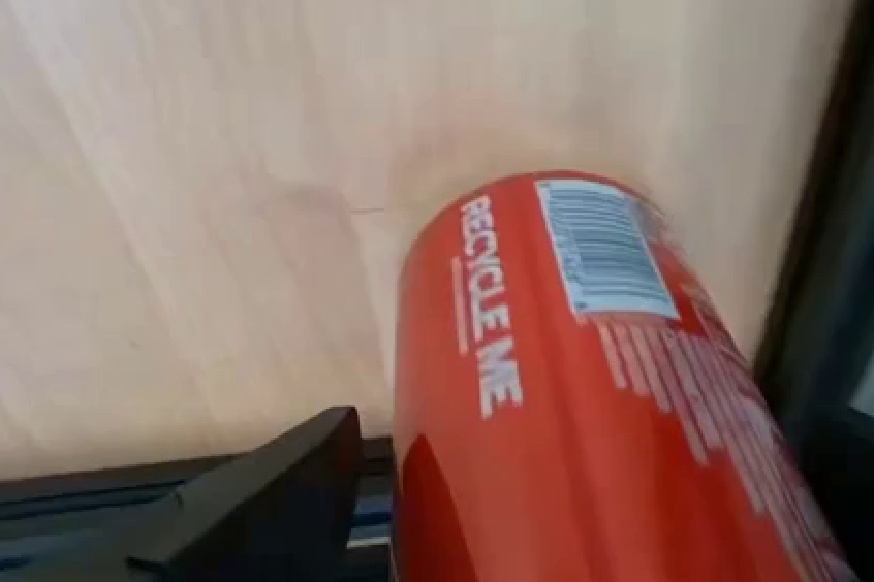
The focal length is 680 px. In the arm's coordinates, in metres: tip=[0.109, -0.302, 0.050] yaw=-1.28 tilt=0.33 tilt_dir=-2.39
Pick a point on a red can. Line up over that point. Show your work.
Red can: at (620, 566)
Going straight down, the gripper lands at: (517, 242)
Offset right in the image ≈ -0.004 m
Offset up in the image ≈ 0.016 m, ignoring height (the point only appears below the landing spot because of the viewpoint)
Image right, in the arm's axes = (cos(yaw), sin(yaw)) = (cos(-1.28), sin(-1.28)) = (0.287, -0.958)
Image up, in the arm's axes = (-sin(yaw), cos(yaw)) = (0.958, 0.287)
Move = offset right * image right + offset up * image up = -0.004 * (0.287, -0.958) + 0.016 * (0.958, 0.287) = (0.014, 0.008) m
New position = tip + move = (0.109, -0.302) + (0.014, 0.008) = (0.123, -0.294) m
Length of the move = sqrt(0.014^2 + 0.008^2) = 0.016 m
Lined up to begin with (within 0.02 m)? 0.016 < 0.02, so yes
